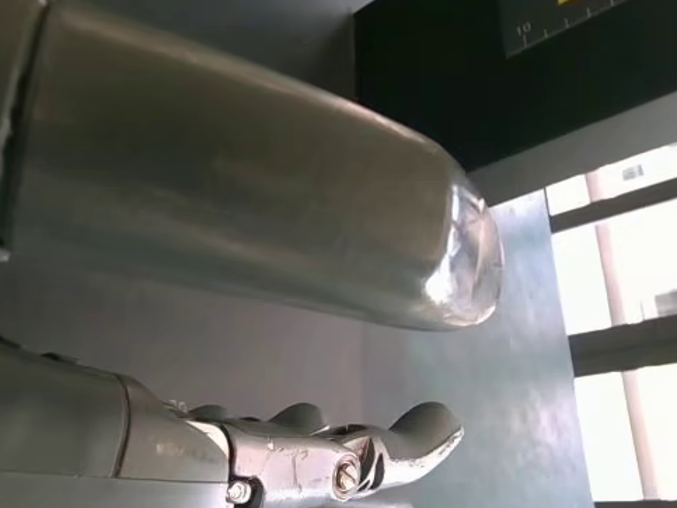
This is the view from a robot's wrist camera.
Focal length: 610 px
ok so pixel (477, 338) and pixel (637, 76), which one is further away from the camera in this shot pixel (477, 338)
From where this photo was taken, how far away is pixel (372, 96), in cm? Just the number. 30.4
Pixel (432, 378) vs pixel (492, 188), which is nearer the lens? pixel (492, 188)
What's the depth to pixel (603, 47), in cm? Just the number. 23.6
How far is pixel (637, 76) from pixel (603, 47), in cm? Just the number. 2.0
